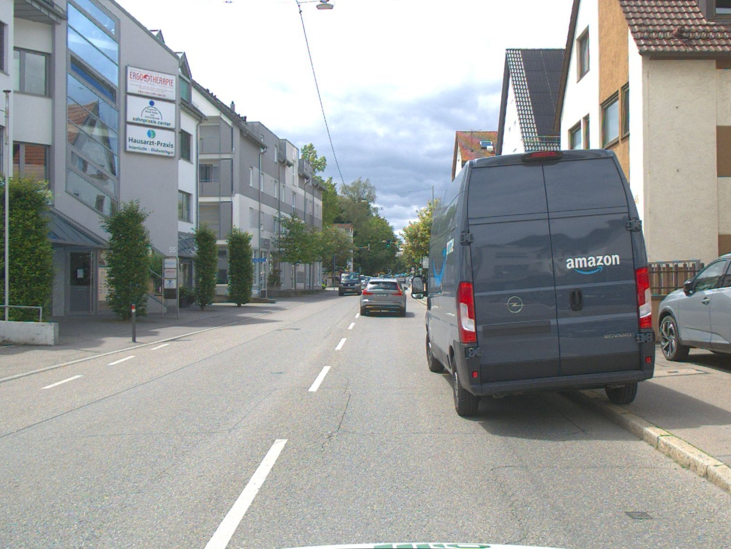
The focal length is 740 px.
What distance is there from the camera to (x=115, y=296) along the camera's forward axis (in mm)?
25565

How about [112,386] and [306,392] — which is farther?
[112,386]

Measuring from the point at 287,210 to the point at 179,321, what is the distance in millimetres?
39850

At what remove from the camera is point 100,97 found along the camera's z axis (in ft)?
92.9

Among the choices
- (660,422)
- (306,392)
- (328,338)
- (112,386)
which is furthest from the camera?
(328,338)

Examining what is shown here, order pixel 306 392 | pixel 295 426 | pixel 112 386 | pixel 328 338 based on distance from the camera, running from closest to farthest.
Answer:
pixel 295 426
pixel 306 392
pixel 112 386
pixel 328 338

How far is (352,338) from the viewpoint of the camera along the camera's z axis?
64.5 feet

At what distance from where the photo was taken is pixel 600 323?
740 centimetres

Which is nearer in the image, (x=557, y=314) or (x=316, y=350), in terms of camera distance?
(x=557, y=314)

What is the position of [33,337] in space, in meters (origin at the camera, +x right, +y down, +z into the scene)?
(-7.53, 1.36, 17.04)

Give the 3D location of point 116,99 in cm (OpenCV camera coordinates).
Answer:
(-955, -641, 2871)

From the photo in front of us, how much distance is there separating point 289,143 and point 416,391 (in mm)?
58968

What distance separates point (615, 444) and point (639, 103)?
15.6 m

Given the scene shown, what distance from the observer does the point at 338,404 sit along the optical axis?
9.18m

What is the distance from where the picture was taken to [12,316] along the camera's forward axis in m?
18.8

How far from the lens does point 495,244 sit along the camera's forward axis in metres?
7.45

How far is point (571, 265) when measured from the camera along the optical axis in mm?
7384

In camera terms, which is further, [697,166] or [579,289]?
[697,166]

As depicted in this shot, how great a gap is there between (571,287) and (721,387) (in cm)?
297

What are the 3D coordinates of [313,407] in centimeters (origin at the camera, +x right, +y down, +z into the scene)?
(-62, 153, 895)

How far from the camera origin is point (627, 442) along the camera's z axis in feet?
23.1

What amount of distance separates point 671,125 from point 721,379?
12390 millimetres

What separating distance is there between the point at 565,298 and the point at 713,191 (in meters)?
14.9
